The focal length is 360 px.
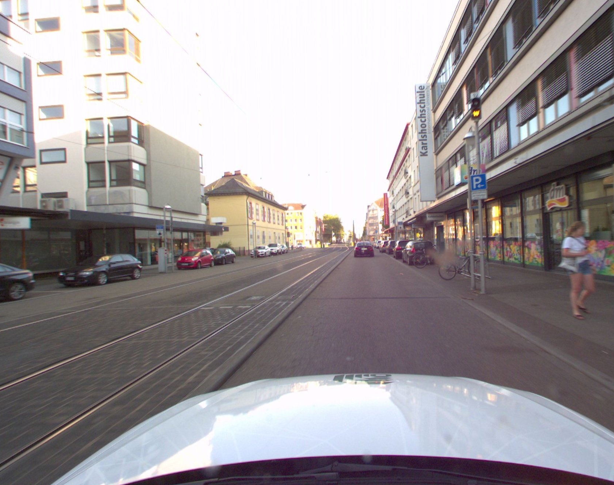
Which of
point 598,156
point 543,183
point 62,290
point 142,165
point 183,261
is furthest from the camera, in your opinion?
point 142,165

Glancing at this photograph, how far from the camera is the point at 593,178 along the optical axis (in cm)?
899

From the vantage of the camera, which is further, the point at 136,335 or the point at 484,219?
the point at 484,219

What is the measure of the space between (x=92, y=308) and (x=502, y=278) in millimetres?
12296

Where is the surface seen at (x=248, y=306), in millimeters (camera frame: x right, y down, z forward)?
(-1317, 1501, 8787)

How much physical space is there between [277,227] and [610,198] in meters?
63.5

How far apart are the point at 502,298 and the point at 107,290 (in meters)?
15.6

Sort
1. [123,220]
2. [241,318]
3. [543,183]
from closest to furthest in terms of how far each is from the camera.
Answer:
1. [241,318]
2. [543,183]
3. [123,220]

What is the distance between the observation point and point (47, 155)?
99.0 feet

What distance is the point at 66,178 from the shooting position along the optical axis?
28924mm

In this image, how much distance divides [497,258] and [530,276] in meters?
5.47

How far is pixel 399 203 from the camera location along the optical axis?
59.5m

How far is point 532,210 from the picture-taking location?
43.8 feet

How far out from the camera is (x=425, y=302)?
8410 millimetres

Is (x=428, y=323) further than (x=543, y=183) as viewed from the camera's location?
No

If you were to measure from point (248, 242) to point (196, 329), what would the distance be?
4679 cm

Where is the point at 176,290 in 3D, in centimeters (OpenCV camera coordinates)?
(-450, 166, 1349)

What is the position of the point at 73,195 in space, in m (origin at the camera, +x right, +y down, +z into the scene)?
(-16.72, -3.42, 28.80)

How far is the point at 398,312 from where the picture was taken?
7.43 metres

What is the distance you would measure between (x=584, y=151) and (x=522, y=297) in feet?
13.5

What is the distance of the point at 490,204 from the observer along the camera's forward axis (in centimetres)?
1697

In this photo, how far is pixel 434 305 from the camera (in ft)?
26.5
